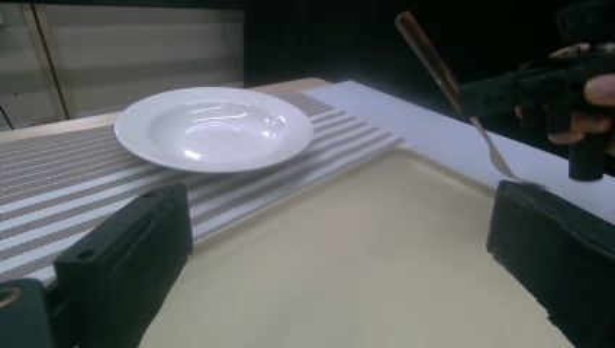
what depth is point (124, 97) at
Measure in cm.
Answer: 142.0 centimeters.
From where this photo was taken, how far away is point (593, 205) (cm)?
Answer: 37.1 centimeters.
Seen from the camera, which is farther off, point (256, 137) or point (257, 261)?
Answer: Point (256, 137).
Estimate the camera's range to point (31, 229). Measure in cm.
Answer: 23.9 centimeters.
